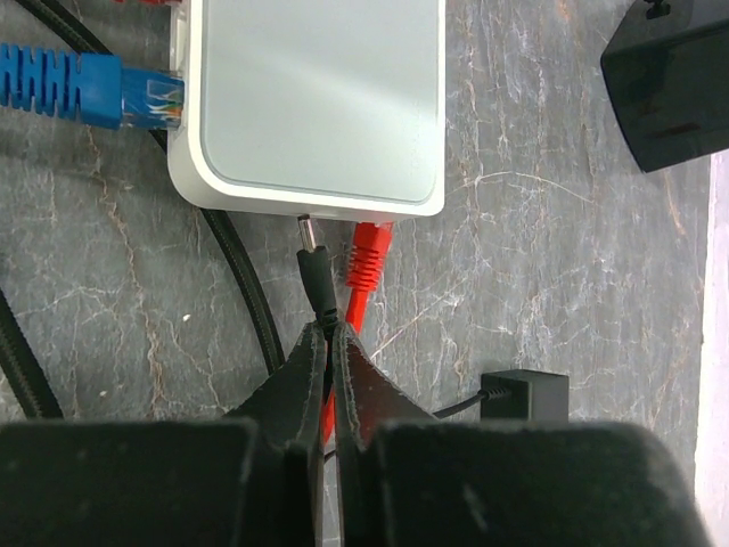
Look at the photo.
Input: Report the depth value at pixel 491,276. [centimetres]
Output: Around 23.7 centimeters.
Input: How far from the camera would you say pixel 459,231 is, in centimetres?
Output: 22.2 centimeters or so.
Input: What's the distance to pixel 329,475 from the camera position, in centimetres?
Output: Close to 8.5 centimeters.
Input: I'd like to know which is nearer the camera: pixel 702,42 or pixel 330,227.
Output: The nearer one is pixel 330,227.
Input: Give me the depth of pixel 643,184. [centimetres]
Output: Somewhere near 35.7 centimeters.
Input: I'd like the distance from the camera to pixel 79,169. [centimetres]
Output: I'd say 12.2 centimeters.
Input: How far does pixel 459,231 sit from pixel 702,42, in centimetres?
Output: Looks like 19.4 centimeters.
